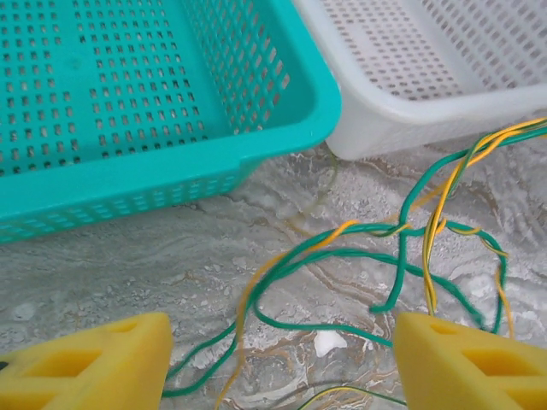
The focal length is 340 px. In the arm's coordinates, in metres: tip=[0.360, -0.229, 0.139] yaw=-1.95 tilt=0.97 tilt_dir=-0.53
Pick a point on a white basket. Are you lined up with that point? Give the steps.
White basket: at (428, 70)
Spot straight below the gripper: (238, 362)
Gap right in the image ~ 0.182 m
Gap up in the image ~ 0.280 m
Image right, in the arm's axes = (cos(yaw), sin(yaw)) = (cos(-1.95), sin(-1.95)) = (-0.370, -0.929)
Image up, in the arm's axes = (-sin(yaw), cos(yaw)) = (0.929, -0.370)
Move = gap right * image right + gap up * image up = 0.182 * (-0.370, -0.929) + 0.280 * (0.929, -0.370) = (0.193, -0.273) m
Target = tip + move = (0.360, -0.229) + (0.193, -0.273) = (0.553, -0.502) m
Length of the move = sqrt(0.193**2 + (-0.273)**2) = 0.334 m
Lined up (within 0.02 m)? 0.334 >= 0.02, so no
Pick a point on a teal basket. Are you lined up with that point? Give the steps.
Teal basket: at (141, 106)
Spot straight below the gripper: (238, 362)
Gap right in the image ~ -0.086 m
Gap up in the image ~ 0.178 m
Image right, in the arm's axes = (cos(yaw), sin(yaw)) = (cos(-1.95), sin(-1.95)) = (-0.370, -0.929)
Image up, in the arm's axes = (-sin(yaw), cos(yaw)) = (0.929, -0.370)
Move = gap right * image right + gap up * image up = -0.086 * (-0.370, -0.929) + 0.178 * (0.929, -0.370) = (0.197, 0.014) m
Target = tip + move = (0.360, -0.229) + (0.197, 0.014) = (0.557, -0.215) m
Length of the move = sqrt(0.197**2 + 0.014**2) = 0.197 m
Lined up (within 0.02 m)? 0.197 >= 0.02, so no
